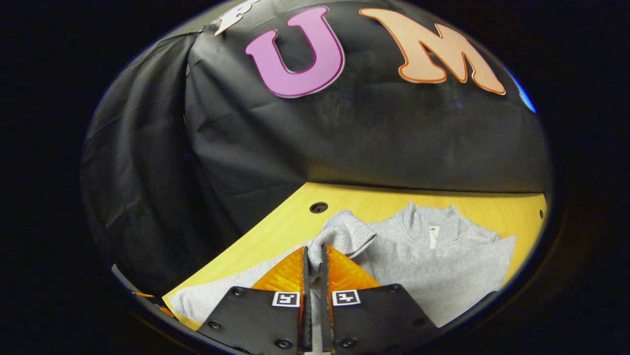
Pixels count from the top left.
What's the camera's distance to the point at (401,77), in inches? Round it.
about 9 inches

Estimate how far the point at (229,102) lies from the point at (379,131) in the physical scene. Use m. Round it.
about 0.43 metres

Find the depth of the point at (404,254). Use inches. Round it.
about 9 inches

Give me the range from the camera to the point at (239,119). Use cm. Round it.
about 41 centimetres

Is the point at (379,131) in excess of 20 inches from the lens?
nope

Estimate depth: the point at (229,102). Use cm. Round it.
about 37 centimetres

